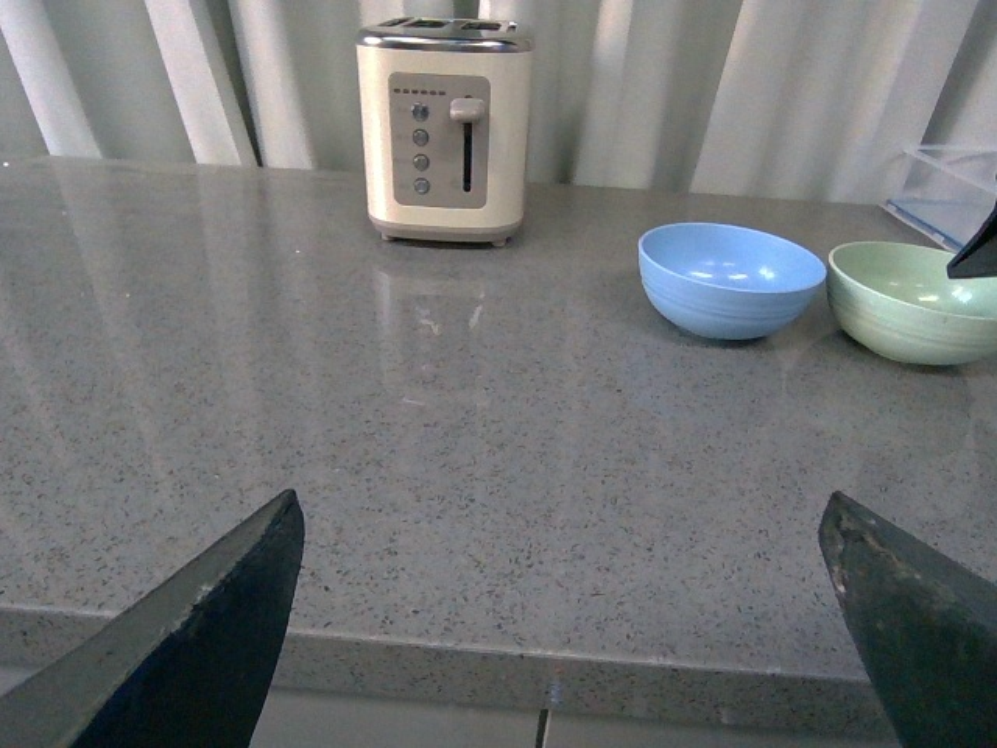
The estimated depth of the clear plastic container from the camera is 68.7 cm.
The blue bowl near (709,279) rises 5.7 cm from the counter.
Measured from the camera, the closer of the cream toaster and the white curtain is the cream toaster.
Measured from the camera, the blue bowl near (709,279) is 50.5 cm away.
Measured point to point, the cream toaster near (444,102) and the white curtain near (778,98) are 46.0 cm apart.
